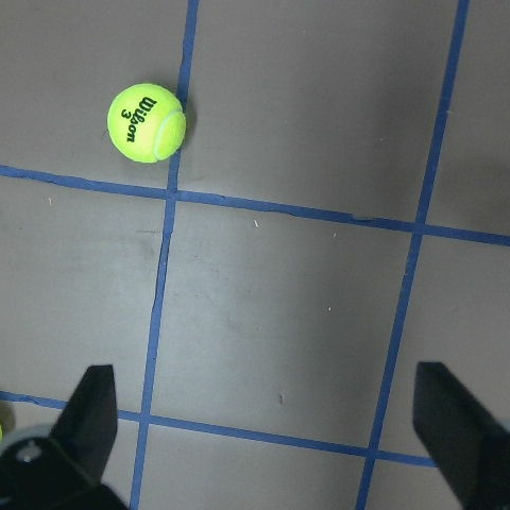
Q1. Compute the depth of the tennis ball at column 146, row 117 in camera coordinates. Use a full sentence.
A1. The estimated depth of the tennis ball at column 146, row 117 from the camera is 40.5 cm.

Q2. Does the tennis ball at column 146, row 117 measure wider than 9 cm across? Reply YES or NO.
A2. NO

